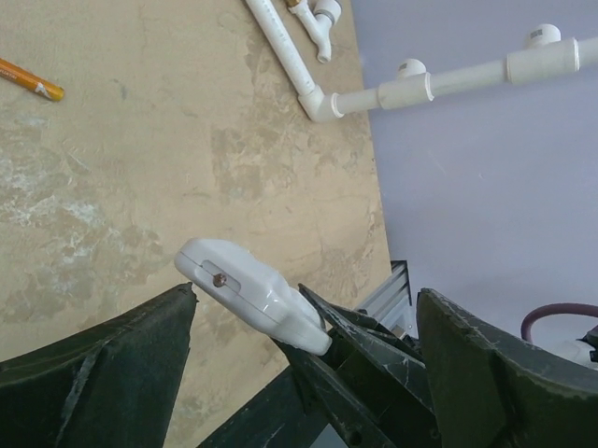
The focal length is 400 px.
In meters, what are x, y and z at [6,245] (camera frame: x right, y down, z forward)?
(-0.194, 0.015, 0.278)

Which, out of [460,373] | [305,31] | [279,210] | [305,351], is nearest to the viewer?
[460,373]

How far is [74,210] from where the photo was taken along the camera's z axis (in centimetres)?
31.4

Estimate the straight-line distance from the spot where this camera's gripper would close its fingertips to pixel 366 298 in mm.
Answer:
560

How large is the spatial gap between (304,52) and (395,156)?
299mm

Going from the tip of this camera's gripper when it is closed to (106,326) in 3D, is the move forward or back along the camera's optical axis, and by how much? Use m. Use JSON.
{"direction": "back", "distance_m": 0.044}

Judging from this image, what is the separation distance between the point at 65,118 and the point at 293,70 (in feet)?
0.952

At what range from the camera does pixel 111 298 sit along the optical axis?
33.3cm

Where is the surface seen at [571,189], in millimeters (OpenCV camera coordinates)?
(451, -57, 630)

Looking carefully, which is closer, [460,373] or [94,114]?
[460,373]

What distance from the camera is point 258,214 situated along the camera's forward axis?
479 mm

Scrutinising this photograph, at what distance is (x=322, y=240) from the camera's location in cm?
58.5

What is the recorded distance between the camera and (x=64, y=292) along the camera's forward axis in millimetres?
305

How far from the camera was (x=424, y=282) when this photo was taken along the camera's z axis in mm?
819

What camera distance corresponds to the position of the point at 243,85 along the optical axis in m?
0.469

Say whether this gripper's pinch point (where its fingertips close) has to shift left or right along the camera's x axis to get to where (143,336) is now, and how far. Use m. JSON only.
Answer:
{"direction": "left", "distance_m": 0.043}

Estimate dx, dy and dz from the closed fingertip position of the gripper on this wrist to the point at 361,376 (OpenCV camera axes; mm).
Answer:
(33, 61, 77)

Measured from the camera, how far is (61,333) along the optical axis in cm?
30.1

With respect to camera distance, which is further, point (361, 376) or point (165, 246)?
point (165, 246)

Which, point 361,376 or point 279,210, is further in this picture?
point 279,210

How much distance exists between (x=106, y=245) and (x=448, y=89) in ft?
1.282

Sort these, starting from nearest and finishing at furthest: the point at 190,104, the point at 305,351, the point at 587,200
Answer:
1. the point at 305,351
2. the point at 190,104
3. the point at 587,200

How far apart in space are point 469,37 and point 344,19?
0.702 feet

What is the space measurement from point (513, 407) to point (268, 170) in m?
0.445

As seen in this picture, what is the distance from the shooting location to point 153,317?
0.113 m

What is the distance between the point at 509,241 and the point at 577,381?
2.374 feet

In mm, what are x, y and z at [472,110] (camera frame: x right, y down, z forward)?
(304, -199, 683)
